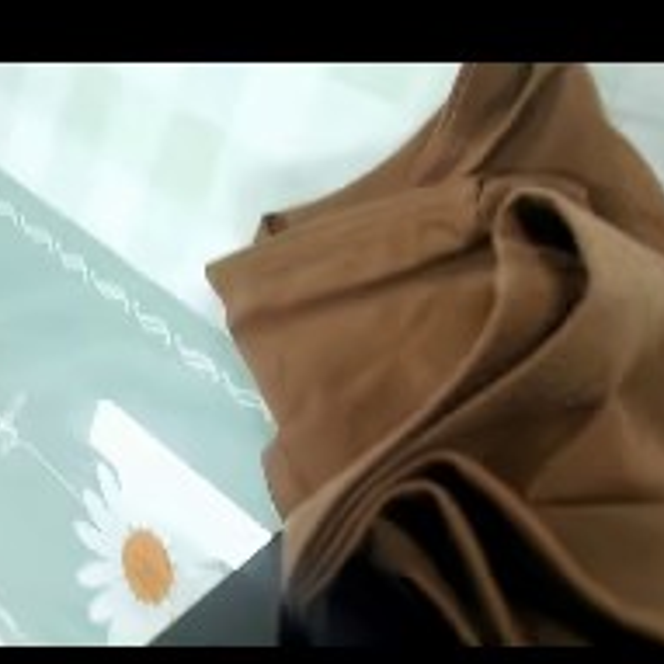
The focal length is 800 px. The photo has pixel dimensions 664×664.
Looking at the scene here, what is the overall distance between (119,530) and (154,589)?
0.131 ft

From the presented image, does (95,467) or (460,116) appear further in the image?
(95,467)

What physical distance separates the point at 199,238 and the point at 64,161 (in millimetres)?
117

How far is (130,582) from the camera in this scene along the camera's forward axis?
43.8 cm

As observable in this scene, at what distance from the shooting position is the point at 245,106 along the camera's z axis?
0.369 metres

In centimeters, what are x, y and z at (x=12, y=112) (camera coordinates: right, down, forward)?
(-19.1, -13.1, 48.0)

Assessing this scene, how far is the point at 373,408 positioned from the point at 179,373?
126 mm

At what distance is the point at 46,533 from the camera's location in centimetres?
48.2

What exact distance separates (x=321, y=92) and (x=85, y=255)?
0.587 ft

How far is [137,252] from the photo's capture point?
1.375ft

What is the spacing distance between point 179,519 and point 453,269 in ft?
0.672

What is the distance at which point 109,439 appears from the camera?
1.454 feet

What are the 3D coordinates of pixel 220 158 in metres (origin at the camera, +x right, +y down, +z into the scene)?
(-0.052, -0.081, 0.379)

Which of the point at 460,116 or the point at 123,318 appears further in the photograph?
the point at 123,318

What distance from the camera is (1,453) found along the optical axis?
50.9 cm

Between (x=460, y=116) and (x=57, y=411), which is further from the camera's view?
(x=57, y=411)

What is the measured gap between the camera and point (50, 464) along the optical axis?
478 mm

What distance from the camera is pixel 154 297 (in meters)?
0.414

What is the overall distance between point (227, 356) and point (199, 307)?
30mm

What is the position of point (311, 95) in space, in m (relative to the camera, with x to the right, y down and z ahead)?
(-0.009, -0.100, 0.347)

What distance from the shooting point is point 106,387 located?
1.453ft
